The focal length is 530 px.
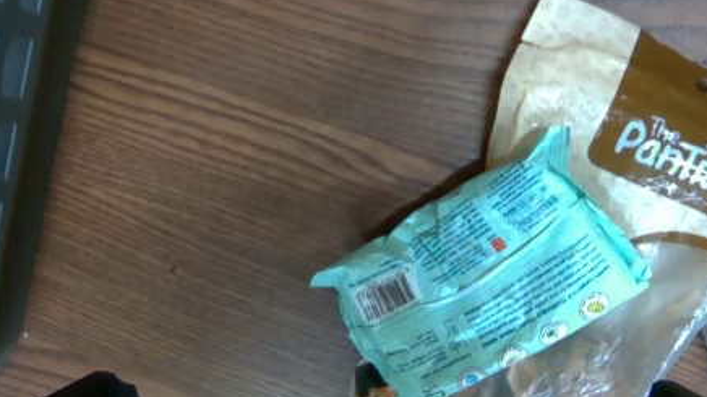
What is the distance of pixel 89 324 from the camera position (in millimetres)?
296

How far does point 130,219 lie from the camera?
285 mm

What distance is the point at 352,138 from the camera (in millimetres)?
260

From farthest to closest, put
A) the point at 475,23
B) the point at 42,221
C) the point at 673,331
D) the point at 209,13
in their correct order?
1. the point at 42,221
2. the point at 209,13
3. the point at 475,23
4. the point at 673,331

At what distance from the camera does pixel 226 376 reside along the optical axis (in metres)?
0.285

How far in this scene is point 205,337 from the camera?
0.935 feet

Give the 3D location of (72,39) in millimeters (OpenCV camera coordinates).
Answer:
(-141, -80, 275)

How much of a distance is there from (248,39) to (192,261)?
0.385 feet

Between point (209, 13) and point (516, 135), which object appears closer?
point (516, 135)

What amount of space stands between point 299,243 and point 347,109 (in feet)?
0.236

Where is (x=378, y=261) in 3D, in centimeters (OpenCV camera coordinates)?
(1.1, 2.7, 22.4)

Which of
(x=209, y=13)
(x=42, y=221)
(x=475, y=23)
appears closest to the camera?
(x=475, y=23)

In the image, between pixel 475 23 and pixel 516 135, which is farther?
pixel 475 23

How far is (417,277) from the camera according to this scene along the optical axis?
22.4 cm

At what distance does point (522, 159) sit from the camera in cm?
20.4

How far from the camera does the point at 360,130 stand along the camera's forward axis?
259 millimetres

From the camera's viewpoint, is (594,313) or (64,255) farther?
(64,255)

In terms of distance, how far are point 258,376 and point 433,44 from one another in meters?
0.193

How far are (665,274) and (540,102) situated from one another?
0.087 meters

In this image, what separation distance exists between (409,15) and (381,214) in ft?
0.313

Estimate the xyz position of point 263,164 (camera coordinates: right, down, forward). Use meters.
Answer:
(-0.045, -0.017, 0.269)

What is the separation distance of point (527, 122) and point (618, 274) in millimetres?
71

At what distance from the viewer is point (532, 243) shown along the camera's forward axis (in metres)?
0.204
